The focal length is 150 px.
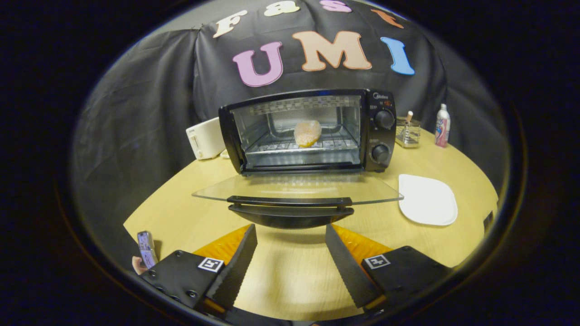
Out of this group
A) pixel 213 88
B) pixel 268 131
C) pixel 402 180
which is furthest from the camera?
pixel 213 88

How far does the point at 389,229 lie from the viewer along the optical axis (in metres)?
0.168

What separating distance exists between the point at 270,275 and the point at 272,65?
878 millimetres

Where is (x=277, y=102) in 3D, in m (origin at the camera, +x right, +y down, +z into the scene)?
(-0.029, -0.136, 0.237)

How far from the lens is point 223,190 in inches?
11.92

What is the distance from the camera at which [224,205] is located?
257mm

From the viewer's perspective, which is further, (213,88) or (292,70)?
(213,88)

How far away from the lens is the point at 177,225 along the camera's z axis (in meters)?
0.209

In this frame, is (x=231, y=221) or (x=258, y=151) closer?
(x=231, y=221)

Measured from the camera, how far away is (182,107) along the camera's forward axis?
640 millimetres

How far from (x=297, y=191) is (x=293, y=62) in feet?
2.329

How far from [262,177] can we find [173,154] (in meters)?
0.723

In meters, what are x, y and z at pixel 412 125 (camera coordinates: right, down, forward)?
(0.390, -0.164, 0.350)

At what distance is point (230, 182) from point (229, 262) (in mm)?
286

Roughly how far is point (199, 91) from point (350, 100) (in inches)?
37.84

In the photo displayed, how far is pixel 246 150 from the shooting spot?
31.1 centimetres

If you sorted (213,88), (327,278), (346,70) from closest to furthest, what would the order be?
1. (327,278)
2. (346,70)
3. (213,88)

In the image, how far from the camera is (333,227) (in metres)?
0.131

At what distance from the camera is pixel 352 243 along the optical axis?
9.9cm

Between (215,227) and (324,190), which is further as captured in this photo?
(324,190)

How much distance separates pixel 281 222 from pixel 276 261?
0.266ft

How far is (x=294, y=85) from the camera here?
0.630 metres

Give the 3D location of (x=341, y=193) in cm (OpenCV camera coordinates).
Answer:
(8.7, 5.1, 25.6)
